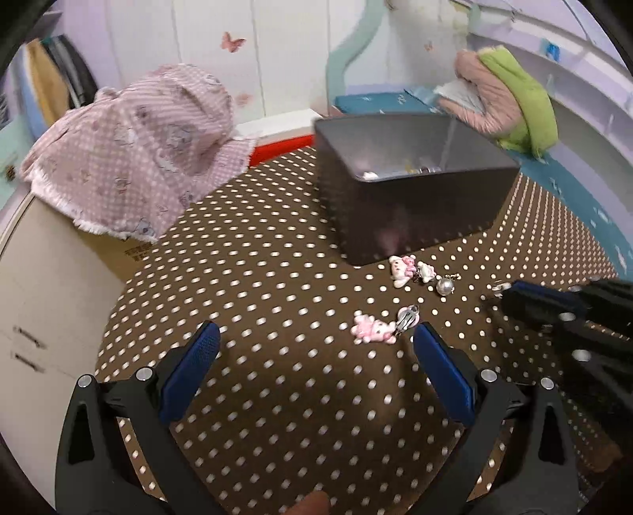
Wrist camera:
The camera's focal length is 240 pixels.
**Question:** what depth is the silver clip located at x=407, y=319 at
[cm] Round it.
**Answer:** 13 centimeters.

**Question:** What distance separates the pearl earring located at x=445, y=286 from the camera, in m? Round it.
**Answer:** 0.14 meters.

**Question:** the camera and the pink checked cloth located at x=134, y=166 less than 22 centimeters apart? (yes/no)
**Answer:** No.

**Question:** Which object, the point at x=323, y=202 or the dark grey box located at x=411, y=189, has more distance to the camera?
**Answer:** The point at x=323, y=202.

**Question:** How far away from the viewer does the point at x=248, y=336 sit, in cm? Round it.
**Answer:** 13 centimeters.

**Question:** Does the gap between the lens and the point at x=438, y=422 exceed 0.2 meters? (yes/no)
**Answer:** No.

